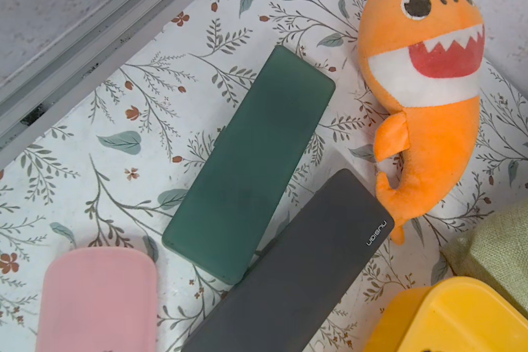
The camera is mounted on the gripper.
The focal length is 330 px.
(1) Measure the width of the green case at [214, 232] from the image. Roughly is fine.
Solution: Around 7 cm
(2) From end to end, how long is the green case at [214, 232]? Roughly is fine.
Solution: Around 19 cm
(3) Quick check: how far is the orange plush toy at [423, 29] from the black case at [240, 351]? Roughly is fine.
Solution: Around 27 cm
